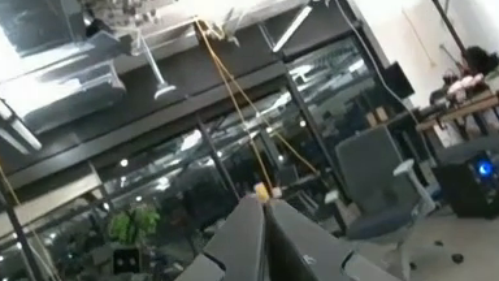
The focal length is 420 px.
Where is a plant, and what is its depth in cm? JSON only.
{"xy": [133, 225], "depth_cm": 204.1}
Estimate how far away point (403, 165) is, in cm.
296.7
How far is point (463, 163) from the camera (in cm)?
339.1
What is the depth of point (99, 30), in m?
3.351
